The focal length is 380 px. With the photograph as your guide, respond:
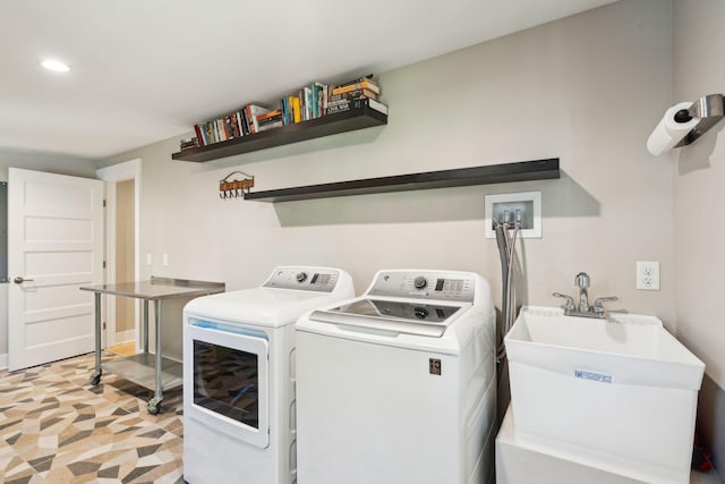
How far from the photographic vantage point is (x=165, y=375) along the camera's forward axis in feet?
9.96

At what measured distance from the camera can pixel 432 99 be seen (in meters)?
2.11

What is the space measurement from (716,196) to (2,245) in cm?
542

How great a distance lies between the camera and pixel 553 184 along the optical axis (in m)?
1.78

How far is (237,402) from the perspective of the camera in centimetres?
175

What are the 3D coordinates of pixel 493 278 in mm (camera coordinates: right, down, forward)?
(664, 184, 1929)

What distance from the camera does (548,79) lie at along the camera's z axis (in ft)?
5.88

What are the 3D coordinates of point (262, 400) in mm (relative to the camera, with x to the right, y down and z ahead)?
(-429, 678, 1625)

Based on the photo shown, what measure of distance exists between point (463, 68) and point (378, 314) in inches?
54.4

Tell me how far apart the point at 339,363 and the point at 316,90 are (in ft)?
5.42

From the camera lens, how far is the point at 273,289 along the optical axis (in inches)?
91.0

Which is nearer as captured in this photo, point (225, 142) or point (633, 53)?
point (633, 53)

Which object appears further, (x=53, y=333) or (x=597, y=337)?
(x=53, y=333)

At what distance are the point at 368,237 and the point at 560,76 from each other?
128cm

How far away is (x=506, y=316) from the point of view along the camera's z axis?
1.78m

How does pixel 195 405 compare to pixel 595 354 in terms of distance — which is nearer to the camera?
pixel 595 354

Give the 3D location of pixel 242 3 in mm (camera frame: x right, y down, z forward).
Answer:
(-510, -1016, 1622)

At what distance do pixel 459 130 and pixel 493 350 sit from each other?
1.13 metres

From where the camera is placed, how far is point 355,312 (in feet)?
5.14

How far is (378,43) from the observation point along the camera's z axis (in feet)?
6.39

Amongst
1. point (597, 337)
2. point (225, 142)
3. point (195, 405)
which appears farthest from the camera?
point (225, 142)

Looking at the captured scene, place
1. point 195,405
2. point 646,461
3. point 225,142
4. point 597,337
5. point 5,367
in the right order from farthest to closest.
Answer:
point 5,367
point 225,142
point 195,405
point 597,337
point 646,461

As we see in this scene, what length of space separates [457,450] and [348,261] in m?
1.39
